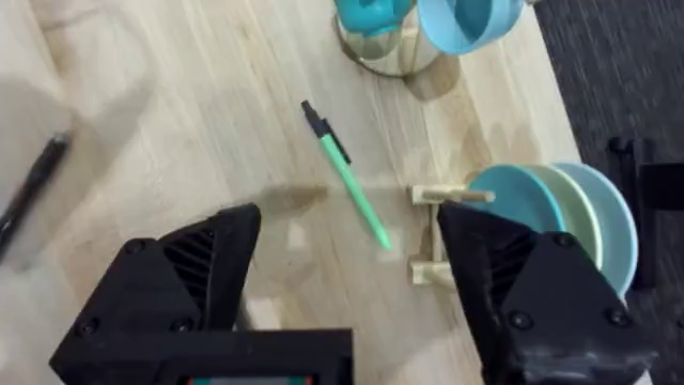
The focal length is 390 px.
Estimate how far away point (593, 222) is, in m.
0.236
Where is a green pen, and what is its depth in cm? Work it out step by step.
Location: (333, 149)
Endpoints: (305, 100), (391, 248)
Span in the image = √((391 - 305)² + (248 - 100)²) = 171 px
Actual span ≈ 14.5 cm
Distance = focal length × actual span / span in the image = 390 × 14.5 / 171 = 33.1 cm
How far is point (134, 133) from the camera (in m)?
0.310
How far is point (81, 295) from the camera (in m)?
0.304
